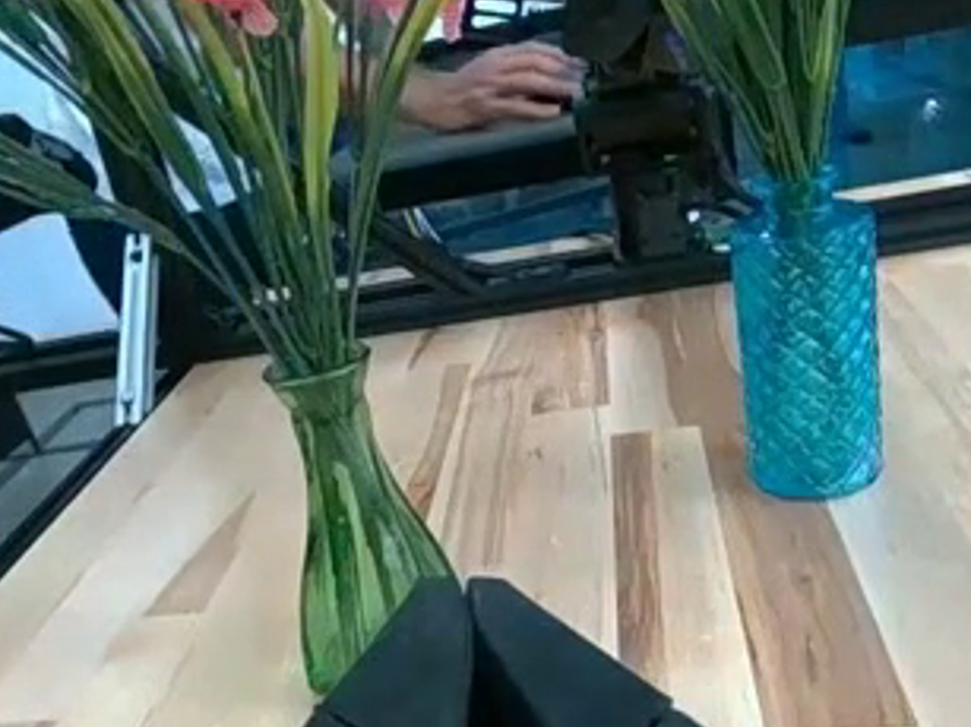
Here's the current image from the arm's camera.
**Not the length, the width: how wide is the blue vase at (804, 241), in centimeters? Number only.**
5.3

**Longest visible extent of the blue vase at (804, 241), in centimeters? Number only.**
13.2

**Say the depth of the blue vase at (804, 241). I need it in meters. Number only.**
0.393

